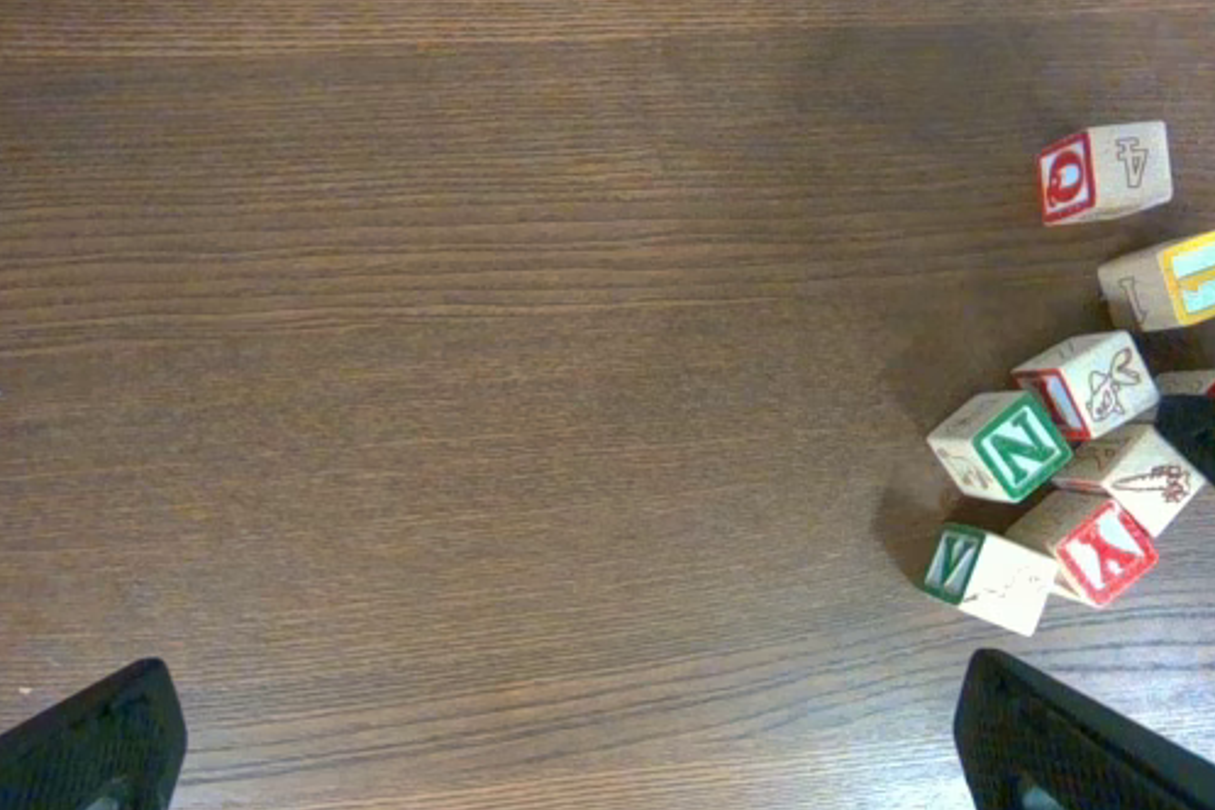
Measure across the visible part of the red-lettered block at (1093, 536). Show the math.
Actual size ≈ 3.1 cm
Opposite edges: (1062, 565), (1124, 509)
Apparent size = √((1124 - 1062)² + (565 - 509)²) = 84 px
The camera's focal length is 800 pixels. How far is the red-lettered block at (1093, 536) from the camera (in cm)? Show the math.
Distance = focal length × actual size / apparent size = 800 × 3.1 / 84 = 29.5 cm
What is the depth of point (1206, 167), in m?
0.33
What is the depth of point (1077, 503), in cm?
29.6
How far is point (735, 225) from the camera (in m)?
0.31
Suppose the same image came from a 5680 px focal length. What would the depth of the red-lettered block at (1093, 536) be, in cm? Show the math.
Distance = focal length × actual size / apparent size = 5680 × 3.1 / 84 = 209.6 cm
